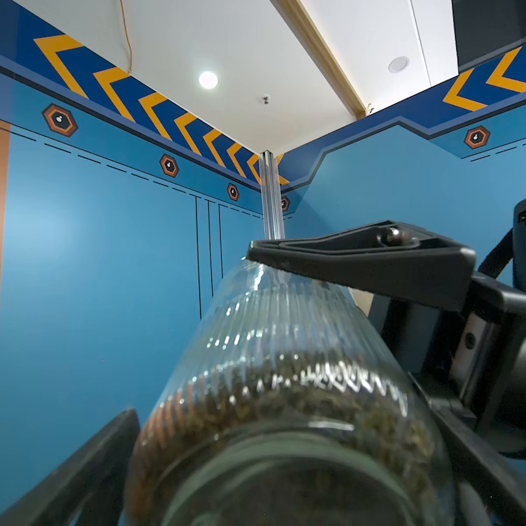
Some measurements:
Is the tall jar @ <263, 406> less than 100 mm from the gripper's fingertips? yep
